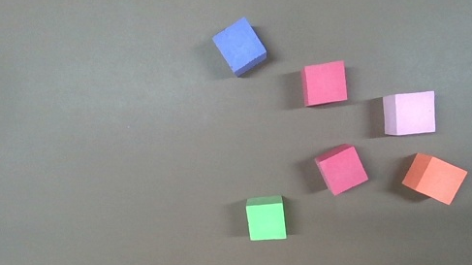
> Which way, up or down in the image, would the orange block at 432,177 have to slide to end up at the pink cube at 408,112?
up
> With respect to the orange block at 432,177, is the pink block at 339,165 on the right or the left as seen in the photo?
left
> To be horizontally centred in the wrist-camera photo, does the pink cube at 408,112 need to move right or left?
left
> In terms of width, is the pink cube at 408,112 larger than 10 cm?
nope
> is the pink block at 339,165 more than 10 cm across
nope
